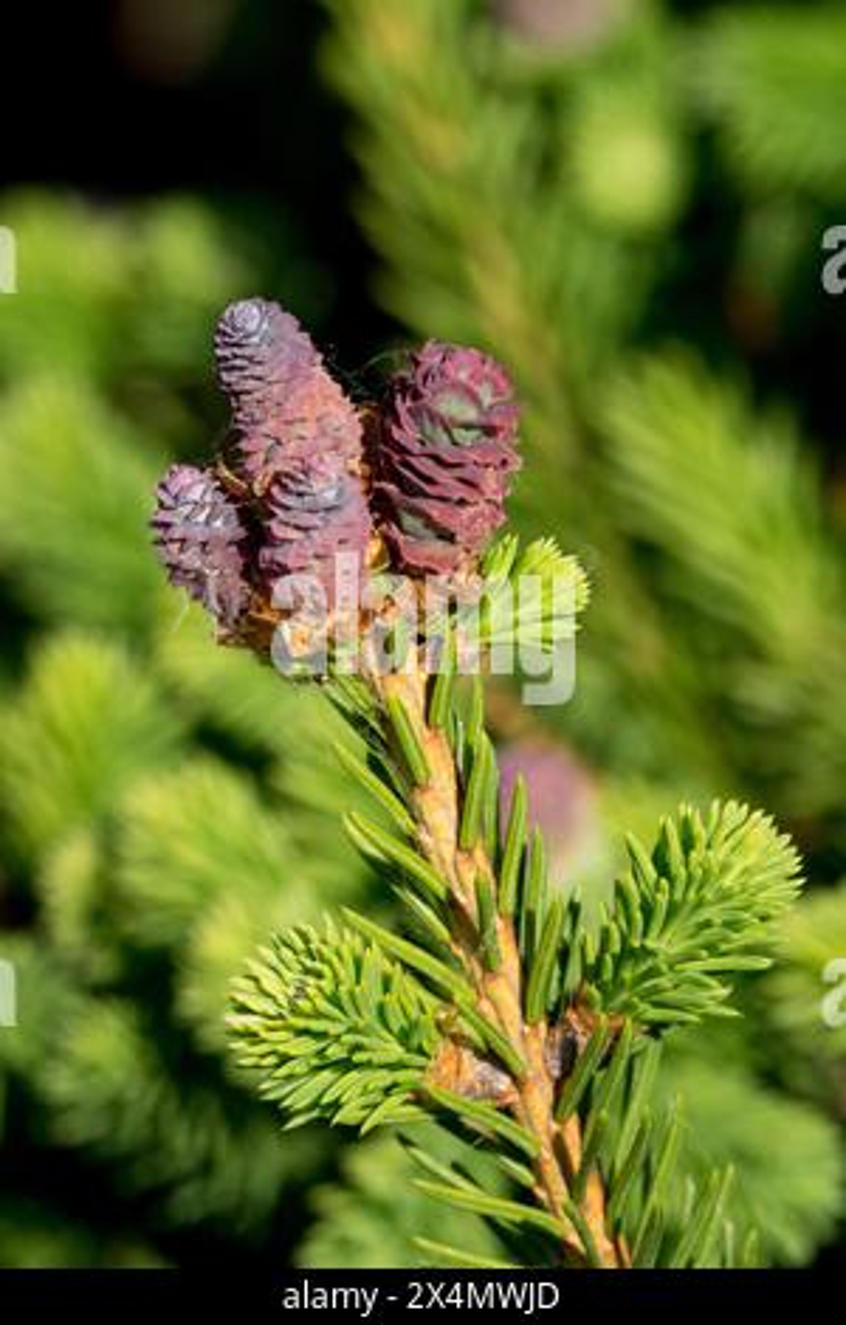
**how long the spruce branch at 441,824 in real life
Measure in centimeters. Leave out the unit.**
10.7

**Work out how long the purple pine cone at 444,458 is. Measure in centimeters. Leave out the unit.**
2.2

**Quick one: is the purple pine cone at 444,458 under 3 centimetres wide?**
yes

**I need the width of the brown twig at 500,982. Measure in centimeters. Leave out the unit.**
0.5

